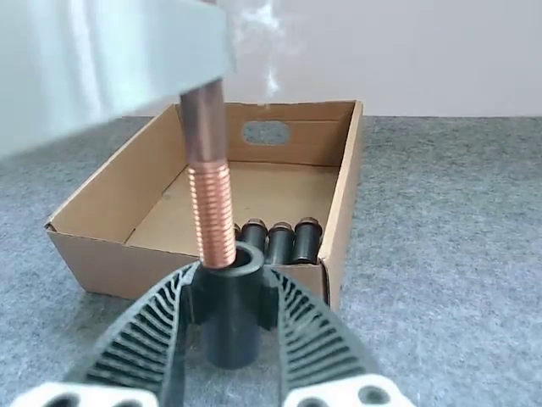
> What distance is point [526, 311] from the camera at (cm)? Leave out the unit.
23.7
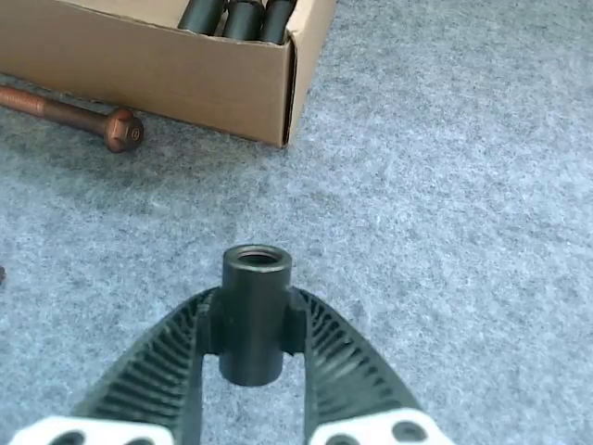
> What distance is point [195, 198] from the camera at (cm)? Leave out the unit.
19.1
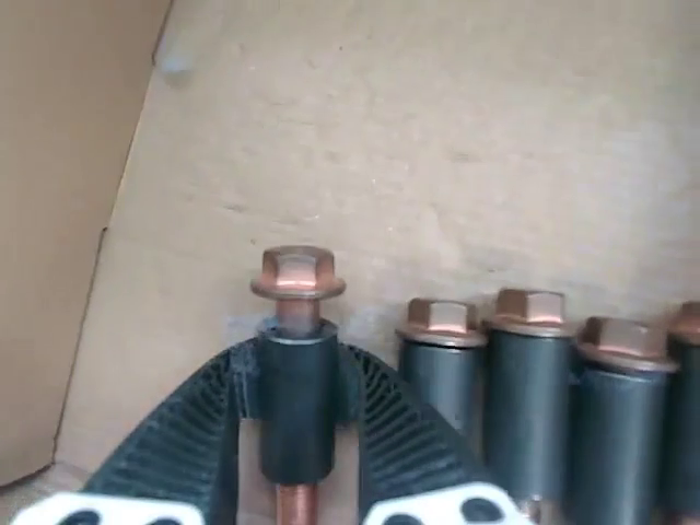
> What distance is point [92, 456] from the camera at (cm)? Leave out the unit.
14.7
